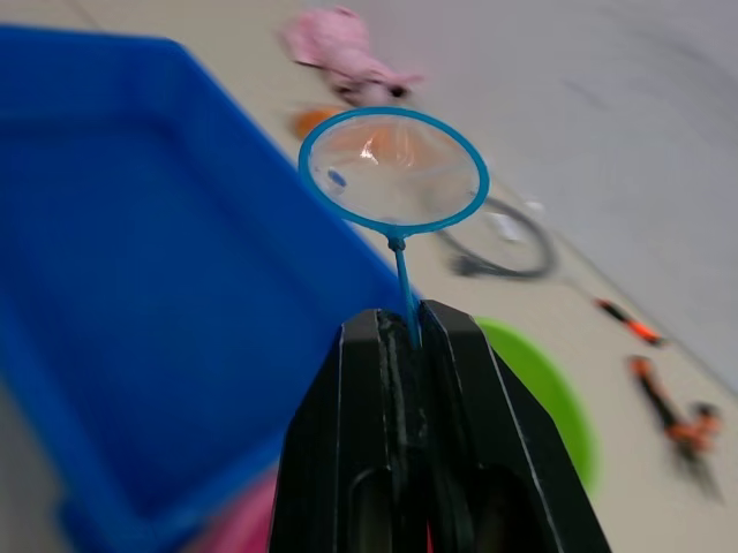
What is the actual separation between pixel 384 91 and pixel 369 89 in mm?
22

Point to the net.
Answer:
[394, 172]

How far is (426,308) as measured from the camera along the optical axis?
0.09 metres

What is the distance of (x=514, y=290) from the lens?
18.41 inches

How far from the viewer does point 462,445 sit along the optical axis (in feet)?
0.20

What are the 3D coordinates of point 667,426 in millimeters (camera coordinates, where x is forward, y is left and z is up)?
(421, -281, -142)

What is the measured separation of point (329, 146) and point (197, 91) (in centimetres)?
19.5

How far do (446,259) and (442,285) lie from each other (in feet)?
0.14

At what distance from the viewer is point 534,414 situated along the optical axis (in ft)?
0.21

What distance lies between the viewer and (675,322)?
1.811 feet

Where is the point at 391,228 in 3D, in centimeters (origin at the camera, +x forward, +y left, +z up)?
(16.2, -0.8, 1.7)

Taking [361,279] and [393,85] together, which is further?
[393,85]

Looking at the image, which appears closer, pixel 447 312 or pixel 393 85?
pixel 447 312

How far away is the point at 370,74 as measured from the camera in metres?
0.60

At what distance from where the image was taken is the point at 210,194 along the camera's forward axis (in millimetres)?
335

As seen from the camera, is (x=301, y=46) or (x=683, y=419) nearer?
(x=683, y=419)

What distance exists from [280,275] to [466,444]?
0.26 m

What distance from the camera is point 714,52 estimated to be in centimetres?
46.4
